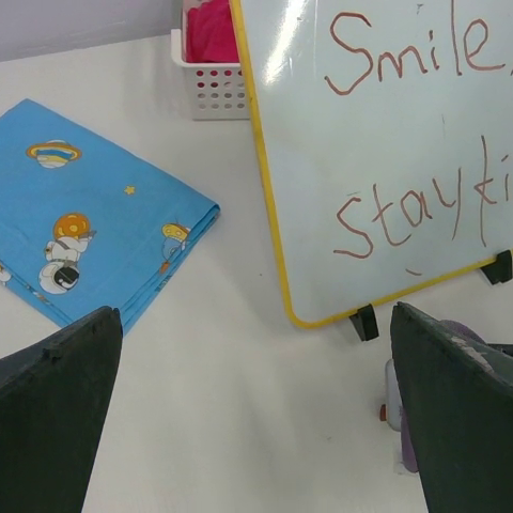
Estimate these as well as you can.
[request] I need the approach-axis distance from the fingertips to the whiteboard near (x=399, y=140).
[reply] The whiteboard near (x=399, y=140): 21.5cm.
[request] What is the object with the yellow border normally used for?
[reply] Writing and wiping off notes
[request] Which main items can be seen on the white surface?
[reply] Whiteboard, folded blue cloth, white basket, partly hidden grey and purple object
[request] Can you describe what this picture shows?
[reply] Two dark gripper fingers reach over a white surface holding a folded blue space-themed cloth, a yellow-edged whiteboard with handwriting, a white basket with something pink inside, and a partly hidden grey and purple object.
